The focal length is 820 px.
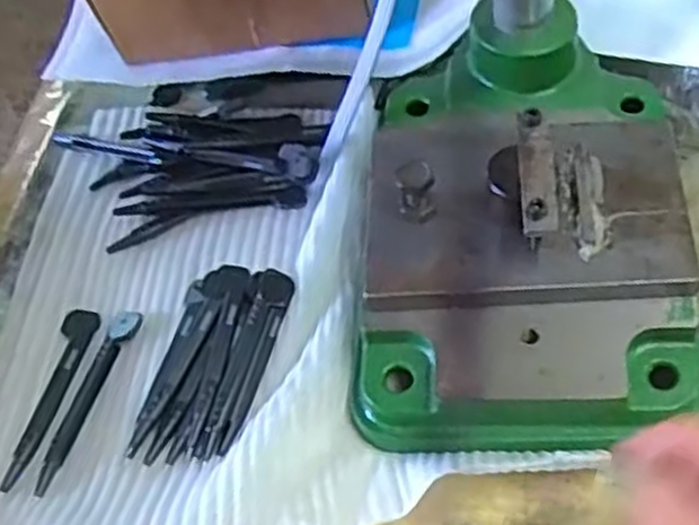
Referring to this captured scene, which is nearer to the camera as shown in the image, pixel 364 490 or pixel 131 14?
pixel 364 490

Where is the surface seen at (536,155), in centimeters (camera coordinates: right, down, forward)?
(8.5, -4.8, 36.4)

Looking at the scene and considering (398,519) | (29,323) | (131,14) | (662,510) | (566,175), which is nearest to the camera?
(662,510)

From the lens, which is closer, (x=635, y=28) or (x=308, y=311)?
(x=308, y=311)

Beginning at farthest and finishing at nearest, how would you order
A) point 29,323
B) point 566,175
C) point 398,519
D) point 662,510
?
point 29,323 > point 566,175 > point 398,519 > point 662,510

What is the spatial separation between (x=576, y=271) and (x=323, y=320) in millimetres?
128

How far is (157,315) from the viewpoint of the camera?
442 millimetres

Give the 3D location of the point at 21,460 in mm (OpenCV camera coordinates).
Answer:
(-144, 91, 396)

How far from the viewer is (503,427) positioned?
0.35 m

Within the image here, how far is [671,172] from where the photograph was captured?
377 millimetres

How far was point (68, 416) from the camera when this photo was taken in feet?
1.34

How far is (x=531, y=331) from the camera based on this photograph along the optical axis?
35.4 centimetres

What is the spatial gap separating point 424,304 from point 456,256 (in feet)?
0.09

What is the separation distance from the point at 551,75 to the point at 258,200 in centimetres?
17.3

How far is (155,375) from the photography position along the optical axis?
414mm

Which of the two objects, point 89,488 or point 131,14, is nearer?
point 89,488

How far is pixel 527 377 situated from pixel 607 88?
18.7 cm

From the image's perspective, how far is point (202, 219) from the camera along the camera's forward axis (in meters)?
0.47

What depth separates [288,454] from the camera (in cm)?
36.5

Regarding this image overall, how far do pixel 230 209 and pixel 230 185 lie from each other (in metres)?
0.01

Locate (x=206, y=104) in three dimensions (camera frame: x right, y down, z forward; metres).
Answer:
(-0.080, -0.091, 0.522)

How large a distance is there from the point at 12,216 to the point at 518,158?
0.28m

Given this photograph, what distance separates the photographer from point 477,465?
1.107 ft
